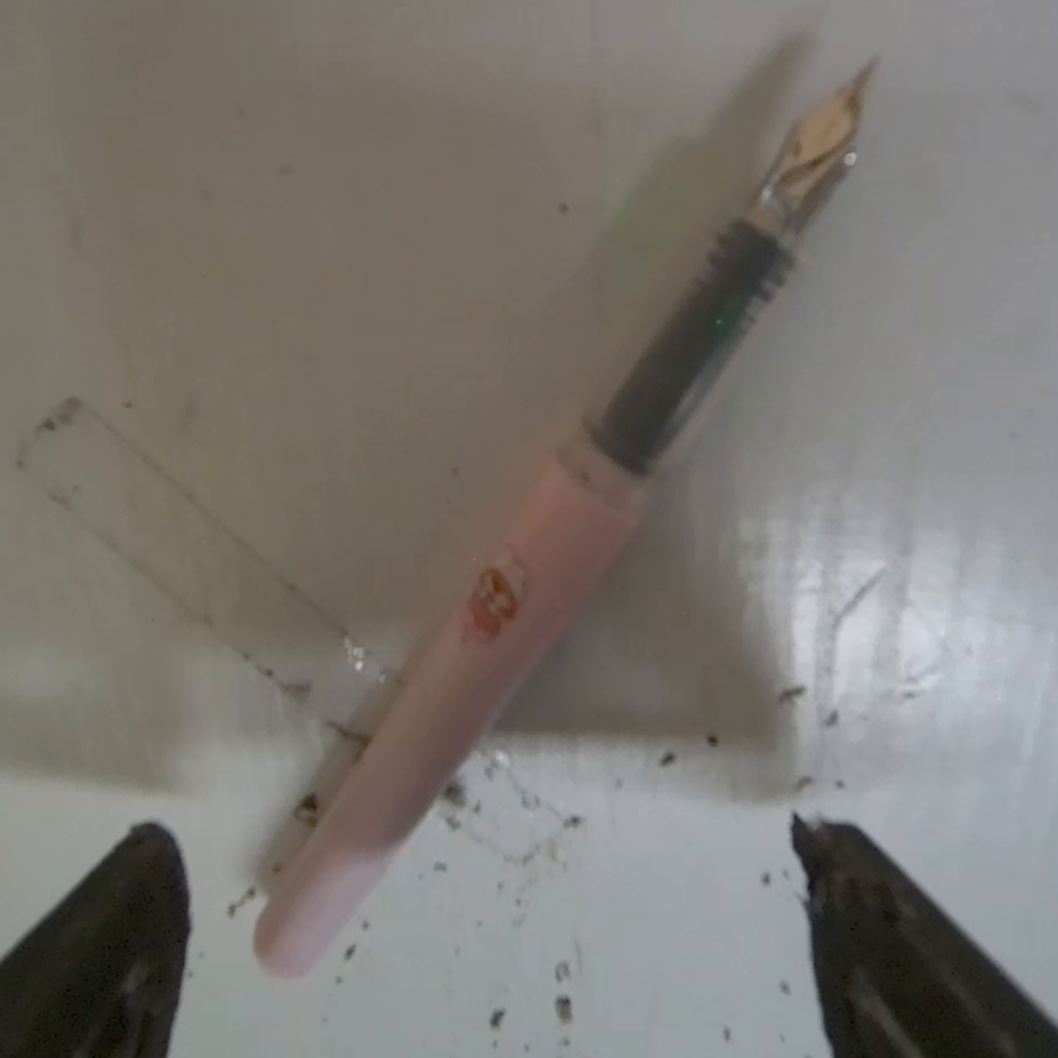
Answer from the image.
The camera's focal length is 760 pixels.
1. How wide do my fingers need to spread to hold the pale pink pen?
I'd put it at 0.5 in.
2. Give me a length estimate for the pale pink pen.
5.1 in.
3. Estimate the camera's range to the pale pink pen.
3.4 in.
